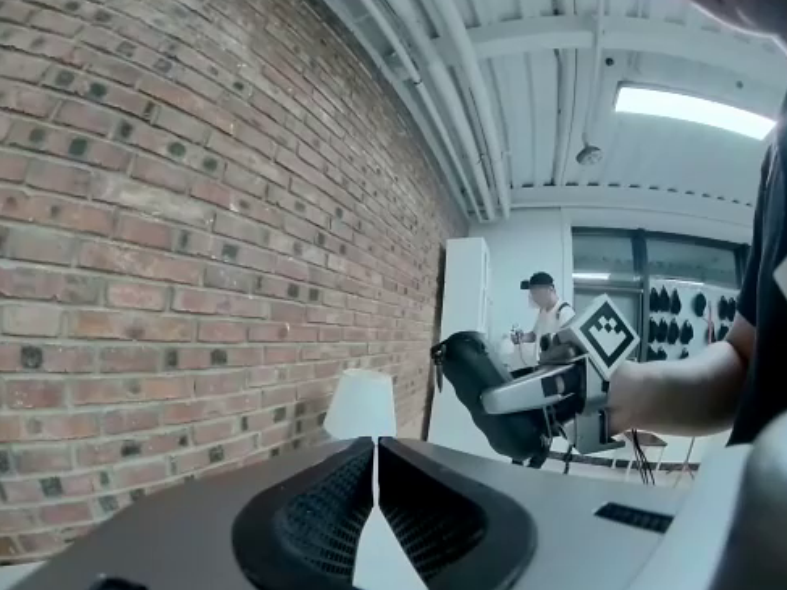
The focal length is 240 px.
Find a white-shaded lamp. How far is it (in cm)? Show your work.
Position in the image: (362, 401)
Endpoints: (330, 404), (393, 401)
Size in pixels = √((393 − 330)² + (404 − 401)²) = 63 px
True size ≈ 17.8 cm
Depth = focal length × true size / size in pixels = 240 × 17.8 / 63 = 67.8 cm
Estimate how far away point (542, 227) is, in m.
2.354
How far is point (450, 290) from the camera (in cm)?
166.9
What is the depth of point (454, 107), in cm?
113.4
